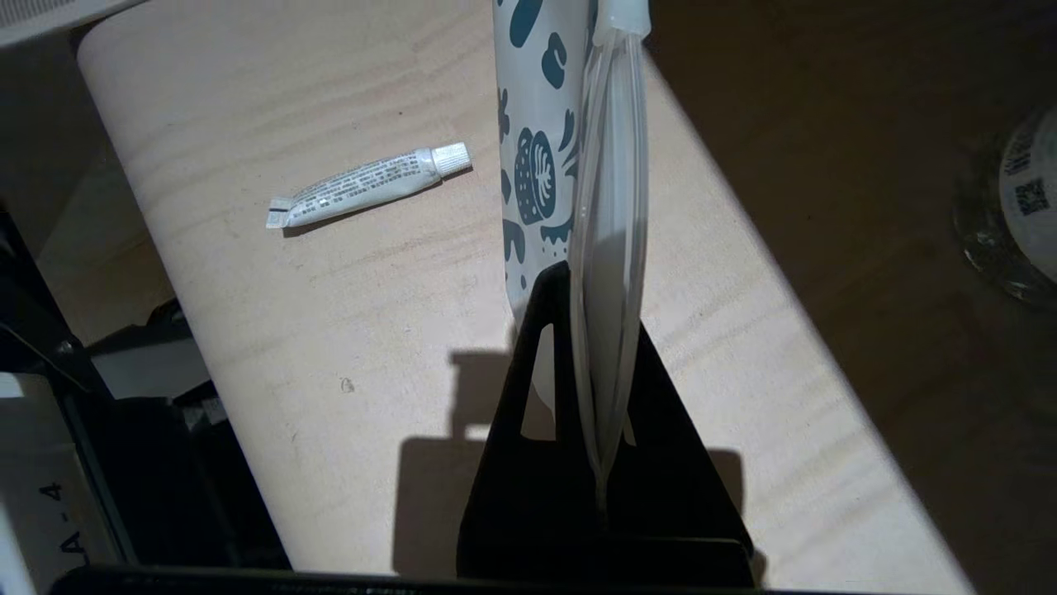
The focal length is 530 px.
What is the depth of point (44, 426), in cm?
28.6
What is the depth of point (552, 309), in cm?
10.7
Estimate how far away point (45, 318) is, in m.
0.325
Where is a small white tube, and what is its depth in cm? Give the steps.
Position in the image: (391, 178)
Edge pixels: (268, 214), (469, 156)
Size in the image = sqrt((469 - 268)^2 + (214 - 156)^2) = 209 px
True size ≈ 7.6 cm
Depth = focal length * true size / size in the image = 530 * 7.6 / 209 = 19.3 cm
